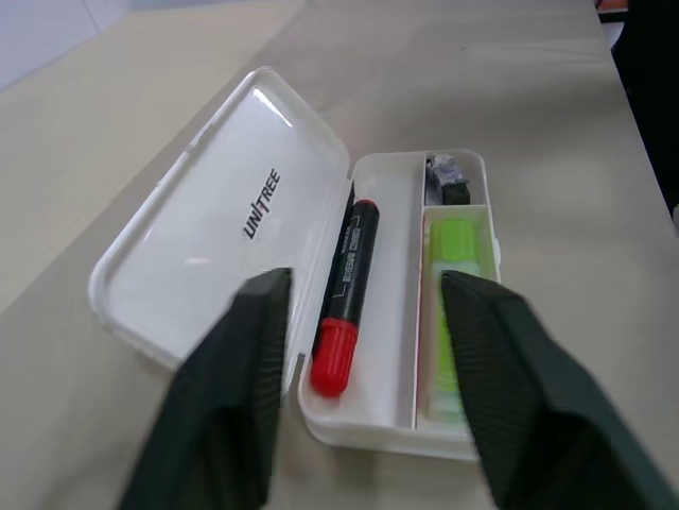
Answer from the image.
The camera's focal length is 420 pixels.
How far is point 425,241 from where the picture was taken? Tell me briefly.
I'd estimate 25.2 cm.
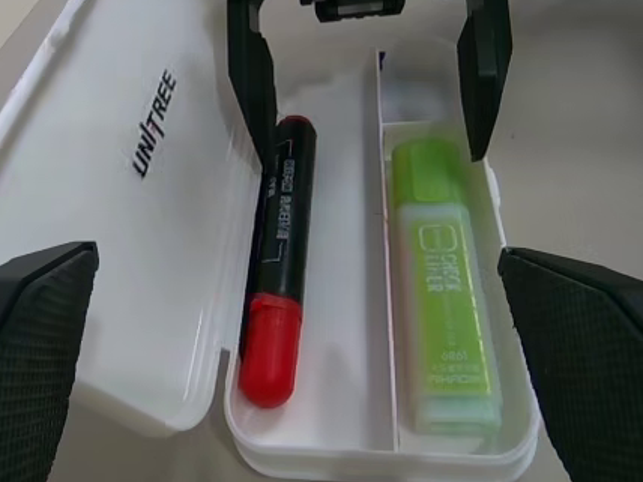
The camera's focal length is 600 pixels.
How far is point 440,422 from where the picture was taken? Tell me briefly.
I'd estimate 17.7 cm.
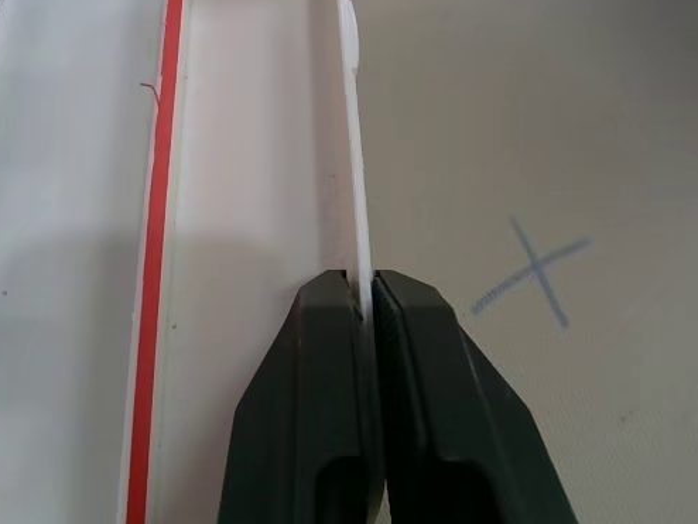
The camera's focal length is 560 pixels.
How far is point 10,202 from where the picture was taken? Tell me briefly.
I'd estimate 11.3 cm.
